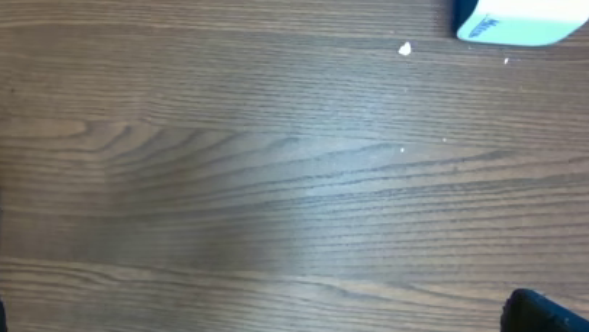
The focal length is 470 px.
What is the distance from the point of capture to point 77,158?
39.8 centimetres

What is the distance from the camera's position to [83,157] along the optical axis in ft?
1.307

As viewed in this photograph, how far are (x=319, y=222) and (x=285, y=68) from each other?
0.138 metres

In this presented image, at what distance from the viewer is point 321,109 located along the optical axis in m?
0.417

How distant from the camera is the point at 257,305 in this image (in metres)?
0.408

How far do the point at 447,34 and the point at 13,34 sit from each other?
38.9 cm

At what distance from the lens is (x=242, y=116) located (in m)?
0.411

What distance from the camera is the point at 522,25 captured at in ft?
1.265

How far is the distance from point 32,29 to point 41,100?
6.6 cm

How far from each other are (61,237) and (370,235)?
0.269 meters

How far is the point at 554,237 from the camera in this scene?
430mm

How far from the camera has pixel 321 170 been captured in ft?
1.362

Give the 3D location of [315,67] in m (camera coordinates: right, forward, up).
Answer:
(0.017, 0.417, 0.087)

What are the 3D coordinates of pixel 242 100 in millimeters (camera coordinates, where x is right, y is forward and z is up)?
(-46, 411, 58)

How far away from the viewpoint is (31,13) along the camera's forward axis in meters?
0.398

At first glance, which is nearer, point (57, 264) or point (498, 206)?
point (57, 264)

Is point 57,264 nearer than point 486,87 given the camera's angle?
Yes

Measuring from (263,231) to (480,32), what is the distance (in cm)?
24.9

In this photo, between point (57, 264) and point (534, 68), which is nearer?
point (57, 264)

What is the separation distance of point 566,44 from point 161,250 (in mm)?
399

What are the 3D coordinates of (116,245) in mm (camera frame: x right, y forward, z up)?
(-155, 399, -70)
